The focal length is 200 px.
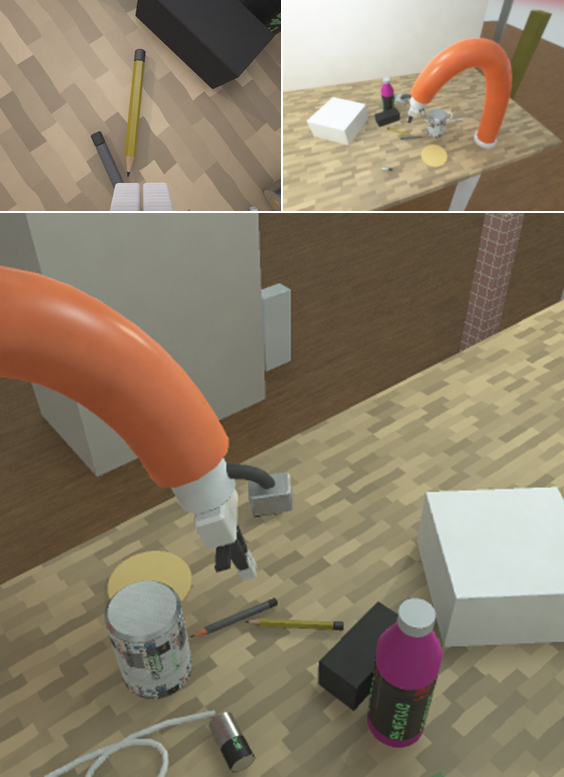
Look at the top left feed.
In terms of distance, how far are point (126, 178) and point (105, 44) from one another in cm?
12.2

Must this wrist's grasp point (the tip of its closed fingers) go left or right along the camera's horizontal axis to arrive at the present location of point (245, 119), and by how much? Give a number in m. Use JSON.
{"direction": "right", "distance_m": 0.099}

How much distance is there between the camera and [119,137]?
0.578 feet

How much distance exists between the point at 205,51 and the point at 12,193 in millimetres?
190

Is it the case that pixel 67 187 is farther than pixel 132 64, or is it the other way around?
pixel 132 64

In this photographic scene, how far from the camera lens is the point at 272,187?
0.556ft

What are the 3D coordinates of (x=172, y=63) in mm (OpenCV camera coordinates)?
(30, -40, 190)

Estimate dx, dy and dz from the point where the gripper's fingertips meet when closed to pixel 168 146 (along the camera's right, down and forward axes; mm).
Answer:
(24, -2, 97)

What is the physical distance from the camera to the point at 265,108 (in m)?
0.194

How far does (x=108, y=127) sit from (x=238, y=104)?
0.410 feet

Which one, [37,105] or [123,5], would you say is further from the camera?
[123,5]

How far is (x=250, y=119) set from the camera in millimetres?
191

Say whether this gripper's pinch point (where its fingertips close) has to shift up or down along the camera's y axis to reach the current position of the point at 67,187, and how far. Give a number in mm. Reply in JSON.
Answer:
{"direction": "down", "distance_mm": 30}

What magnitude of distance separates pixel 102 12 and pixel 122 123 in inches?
4.17

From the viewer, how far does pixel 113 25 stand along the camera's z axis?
7.46 inches

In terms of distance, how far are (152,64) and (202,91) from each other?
0.177 feet

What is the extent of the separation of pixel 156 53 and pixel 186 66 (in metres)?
0.032

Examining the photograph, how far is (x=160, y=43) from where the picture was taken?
0.630ft

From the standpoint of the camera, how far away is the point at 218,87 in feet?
0.630

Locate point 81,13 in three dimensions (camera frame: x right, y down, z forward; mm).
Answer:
(-55, -86, 188)

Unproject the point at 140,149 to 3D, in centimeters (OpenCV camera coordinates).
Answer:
(0.0, 3.8, 17.7)

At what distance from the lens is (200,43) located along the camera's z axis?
152 millimetres

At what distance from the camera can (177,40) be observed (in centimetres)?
17.0

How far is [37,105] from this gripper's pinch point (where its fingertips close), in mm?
132
